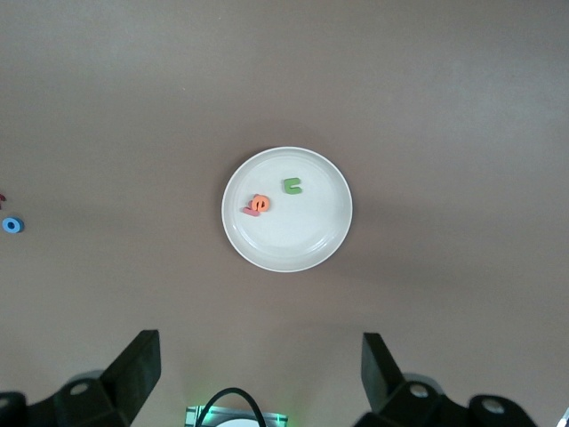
What's the approach distance from the fingertips to the beige plate at x=293, y=235? Answer in a sentence.
=> Along where the gripper points, the separation between its tips and the beige plate at x=293, y=235 is 39.2 cm.
Sideways, where's the beige plate at x=293, y=235 compared to the fingertips? Answer in a sentence.
=> The lateral move that lines the hand up with the beige plate at x=293, y=235 is 2.6 cm right.
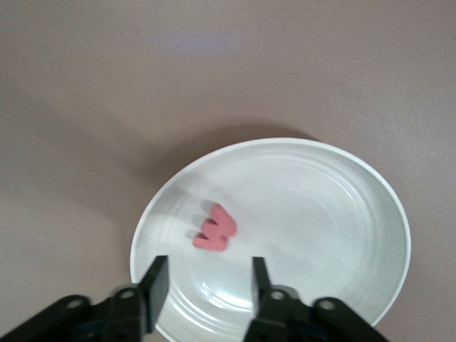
What's the approach distance from the fingertips to the beige plate at x=343, y=214? Answer in a sentence.
=> Along where the gripper points, the separation between its tips and the beige plate at x=343, y=214 is 4.0 cm.
Sideways, where's the beige plate at x=343, y=214 compared to the fingertips? Answer in a sentence.
=> The lateral move that lines the hand up with the beige plate at x=343, y=214 is 9.4 cm right.
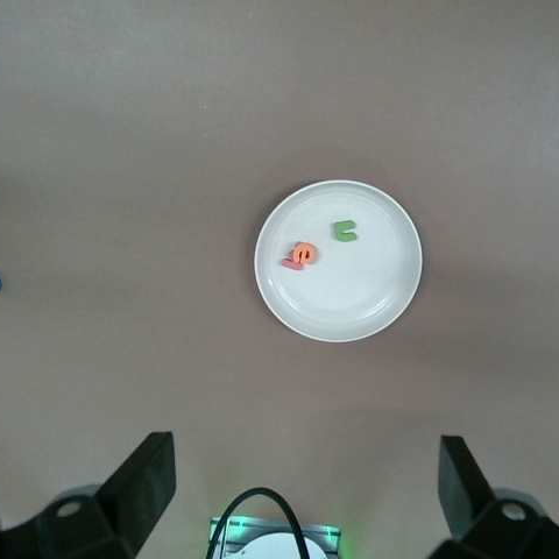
What's the approach distance from the fingertips to the plate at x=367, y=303? Answer in a sentence.
=> Along where the gripper points, the separation between its tips and the plate is 40.8 cm.
Sideways, where's the plate compared to the fingertips? Answer in a sentence.
=> The lateral move that lines the hand up with the plate is 4.9 cm right.
